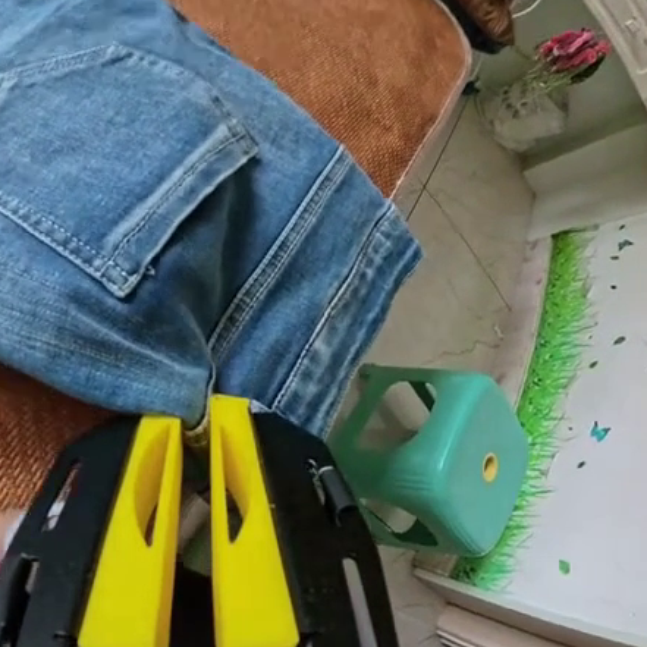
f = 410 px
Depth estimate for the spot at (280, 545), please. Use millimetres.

71mm

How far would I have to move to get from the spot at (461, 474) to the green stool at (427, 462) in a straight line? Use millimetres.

74mm

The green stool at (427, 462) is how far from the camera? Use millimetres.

670mm

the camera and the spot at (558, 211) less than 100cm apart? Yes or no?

No

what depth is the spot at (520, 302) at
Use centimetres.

152.0cm

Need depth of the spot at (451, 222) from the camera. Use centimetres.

137.4cm

